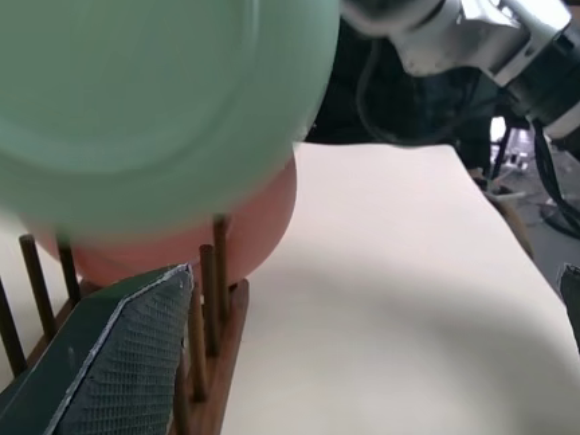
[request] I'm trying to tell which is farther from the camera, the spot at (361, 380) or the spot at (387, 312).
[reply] Probably the spot at (387, 312).
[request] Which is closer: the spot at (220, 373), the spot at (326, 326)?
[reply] The spot at (220, 373) is nearer the lens.
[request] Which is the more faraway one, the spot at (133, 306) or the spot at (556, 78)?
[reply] The spot at (556, 78) is further.
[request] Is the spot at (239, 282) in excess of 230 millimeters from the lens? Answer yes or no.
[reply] yes
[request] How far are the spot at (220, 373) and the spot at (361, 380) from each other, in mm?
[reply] I'd say 90 millimeters.
